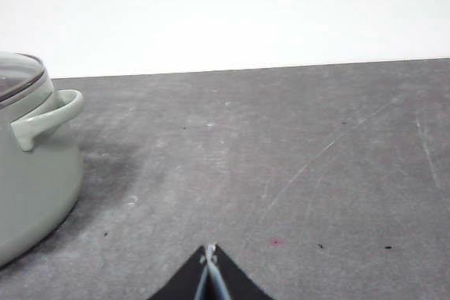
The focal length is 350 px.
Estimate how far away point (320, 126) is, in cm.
48.1
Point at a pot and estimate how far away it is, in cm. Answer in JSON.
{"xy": [19, 168], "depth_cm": 27.4}
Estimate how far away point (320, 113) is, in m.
0.516
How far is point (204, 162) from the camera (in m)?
0.431
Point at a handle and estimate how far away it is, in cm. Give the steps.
Position in the image: (28, 126)
Opposite edges: (17, 139), (80, 94)
Apparent size = sqrt((80 - 17)^2 + (139 - 94)^2) = 77 px
True size: about 6.2 cm
Depth = focal length * true size / apparent size = 350 * 6.2 / 77 = 28.2 cm
